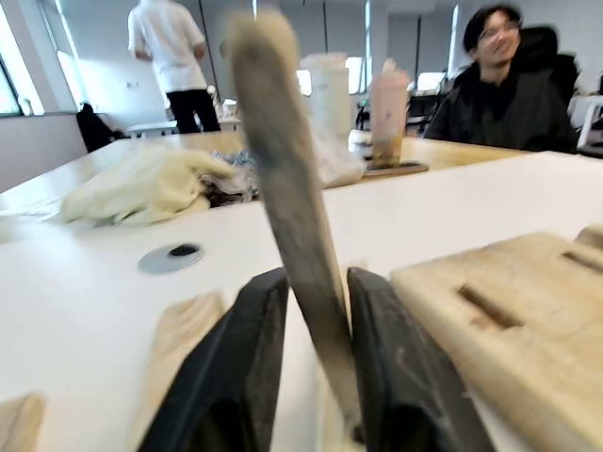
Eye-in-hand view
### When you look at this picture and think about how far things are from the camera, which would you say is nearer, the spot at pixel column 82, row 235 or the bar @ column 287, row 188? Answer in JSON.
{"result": "bar @ column 287, row 188"}

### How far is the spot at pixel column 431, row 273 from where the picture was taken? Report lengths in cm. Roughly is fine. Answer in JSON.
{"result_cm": 18}

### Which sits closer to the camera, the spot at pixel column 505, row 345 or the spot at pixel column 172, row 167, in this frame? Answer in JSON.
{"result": "spot at pixel column 505, row 345"}

